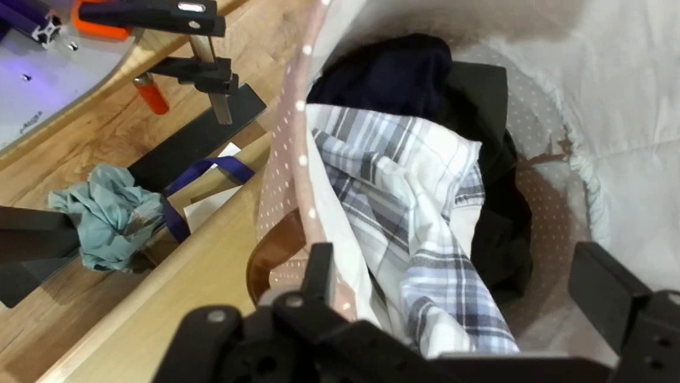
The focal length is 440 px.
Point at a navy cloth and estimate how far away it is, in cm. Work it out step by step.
Pixel: (382, 78)
Edges: (333, 63), (447, 80)
Span in pixels = √((447 − 333)² + (80 − 63)²) = 115 px
Physical span ≈ 10.3 cm
Depth = focal length × physical span / span in pixels = 440 × 10.3 / 115 = 39.4 cm
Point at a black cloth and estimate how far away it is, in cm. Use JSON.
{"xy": [498, 252], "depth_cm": 51.7}
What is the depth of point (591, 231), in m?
0.479
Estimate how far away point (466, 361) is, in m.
0.096
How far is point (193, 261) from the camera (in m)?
0.628
